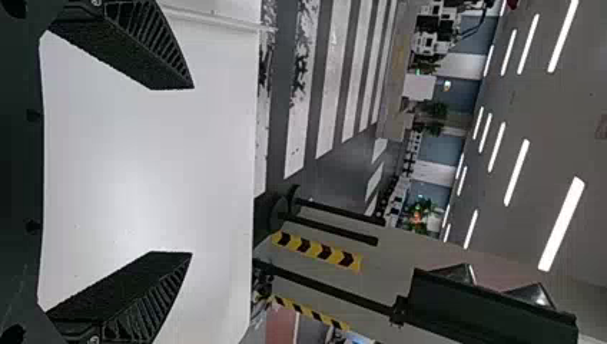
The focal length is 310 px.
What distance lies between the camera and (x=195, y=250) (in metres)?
0.567

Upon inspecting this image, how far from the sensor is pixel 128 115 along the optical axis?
15.22 inches

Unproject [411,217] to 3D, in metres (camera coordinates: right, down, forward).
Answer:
(3.672, 1.587, 10.557)

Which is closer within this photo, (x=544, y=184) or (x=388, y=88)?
(x=544, y=184)

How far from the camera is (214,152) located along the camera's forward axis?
1.818 feet

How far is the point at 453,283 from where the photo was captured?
1.572 metres

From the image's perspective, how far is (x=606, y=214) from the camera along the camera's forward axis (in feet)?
9.120

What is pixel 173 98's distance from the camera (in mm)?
445

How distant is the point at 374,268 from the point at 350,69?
2419 mm

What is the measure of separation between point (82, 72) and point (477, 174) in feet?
34.458

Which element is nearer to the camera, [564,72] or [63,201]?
[63,201]

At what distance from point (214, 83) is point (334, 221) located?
2839 mm

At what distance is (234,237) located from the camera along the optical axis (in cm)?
68.1

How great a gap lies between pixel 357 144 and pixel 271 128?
2969 mm

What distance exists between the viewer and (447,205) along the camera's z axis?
1464.5 cm

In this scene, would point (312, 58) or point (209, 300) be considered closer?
point (209, 300)

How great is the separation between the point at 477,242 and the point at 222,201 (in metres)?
8.086

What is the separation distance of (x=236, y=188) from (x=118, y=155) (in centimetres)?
28.3

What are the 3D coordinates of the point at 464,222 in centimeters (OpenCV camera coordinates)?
(487.7, 158.7, 936.8)

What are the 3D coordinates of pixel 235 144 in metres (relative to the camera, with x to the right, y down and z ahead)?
(-0.133, -0.052, 0.609)

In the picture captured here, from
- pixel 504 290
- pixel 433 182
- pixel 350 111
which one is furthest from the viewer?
pixel 433 182

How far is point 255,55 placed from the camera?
0.598 metres

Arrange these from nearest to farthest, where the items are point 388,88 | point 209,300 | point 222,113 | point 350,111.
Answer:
1. point 222,113
2. point 209,300
3. point 350,111
4. point 388,88
